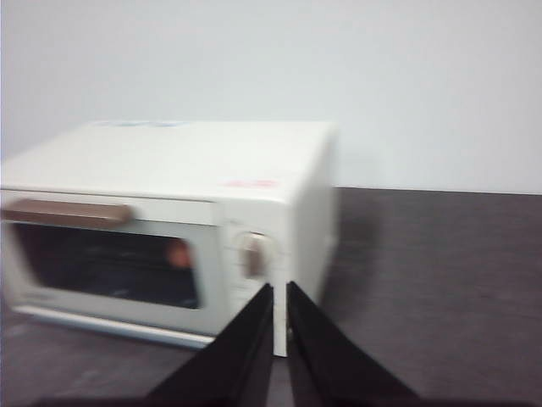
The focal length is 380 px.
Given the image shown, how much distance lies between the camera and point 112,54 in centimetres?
75.0

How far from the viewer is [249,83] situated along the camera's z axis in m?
0.71

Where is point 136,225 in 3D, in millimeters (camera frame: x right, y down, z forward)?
(-130, 21, 354)

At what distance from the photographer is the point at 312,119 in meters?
0.72

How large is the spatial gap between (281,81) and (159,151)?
0.35 metres

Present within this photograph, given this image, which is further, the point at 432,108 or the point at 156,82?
the point at 156,82

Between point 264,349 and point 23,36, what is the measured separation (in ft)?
3.08

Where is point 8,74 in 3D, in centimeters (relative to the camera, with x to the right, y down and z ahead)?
(-59.2, -28.1, 83.7)

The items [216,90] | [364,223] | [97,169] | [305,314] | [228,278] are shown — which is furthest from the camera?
[216,90]

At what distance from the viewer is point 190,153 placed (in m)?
0.40

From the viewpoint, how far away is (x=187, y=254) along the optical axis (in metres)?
0.36

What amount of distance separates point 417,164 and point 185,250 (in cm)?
50.1

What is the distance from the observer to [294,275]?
32.7 cm

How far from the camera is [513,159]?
65.0 centimetres

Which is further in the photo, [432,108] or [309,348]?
[432,108]

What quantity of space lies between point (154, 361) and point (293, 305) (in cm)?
38.0

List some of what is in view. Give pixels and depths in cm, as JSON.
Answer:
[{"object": "oven", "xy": [170, 213], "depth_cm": 33.4}]

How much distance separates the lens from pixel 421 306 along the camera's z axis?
1.511 ft
